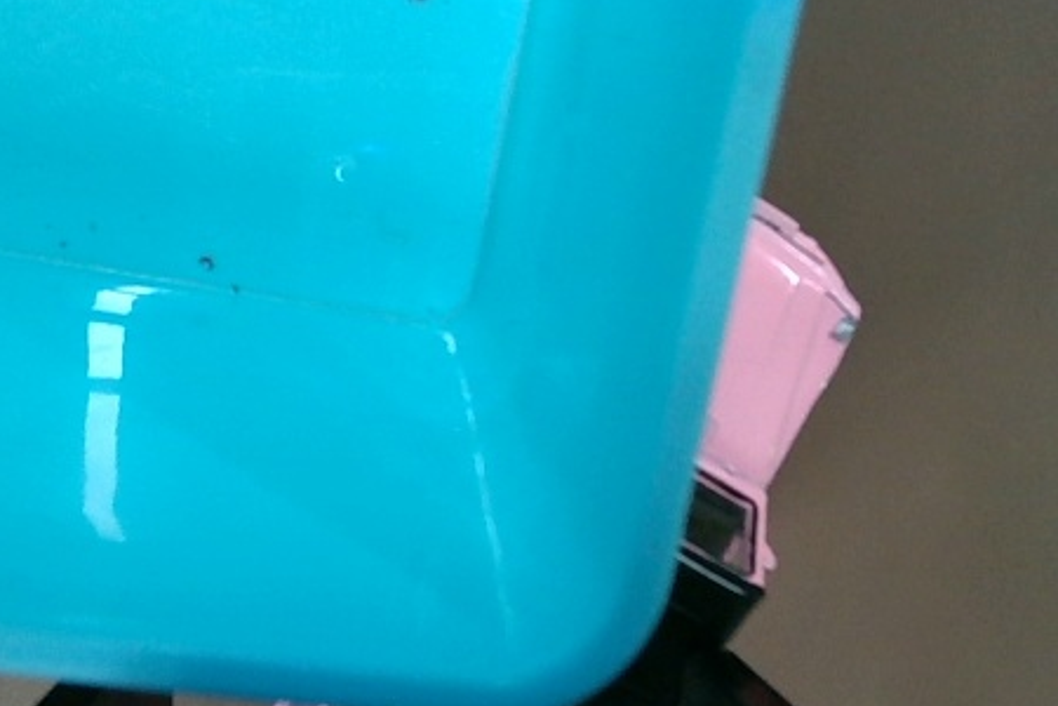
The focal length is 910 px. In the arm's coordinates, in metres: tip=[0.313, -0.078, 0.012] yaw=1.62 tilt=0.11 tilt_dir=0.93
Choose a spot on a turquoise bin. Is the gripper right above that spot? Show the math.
Turquoise bin: pixel (259, 123)
Where the gripper would land: (444, 636)
Gap right in the picture: about -0.029 m
Gap up in the picture: about 0.092 m
Picture right, in the arm's axes = (cos(yaw), sin(yaw)) = (cos(1.62), sin(1.62)) = (-0.049, 0.999)
Picture up, in the arm's axes = (-sin(yaw), cos(yaw)) = (-0.999, -0.049)
Move = gap right * picture right + gap up * picture up = -0.029 * (-0.049, 0.999) + 0.092 * (-0.999, -0.049) = (-0.090, -0.033) m
Goal = tip + move = (0.313, -0.078) + (-0.090, -0.033) = (0.223, -0.111) m
Length of the move = sqrt((-0.090)^2 + (-0.033)^2) = 0.096 m
Lined up (within 0.02 m)? 0.096 >= 0.02, so no
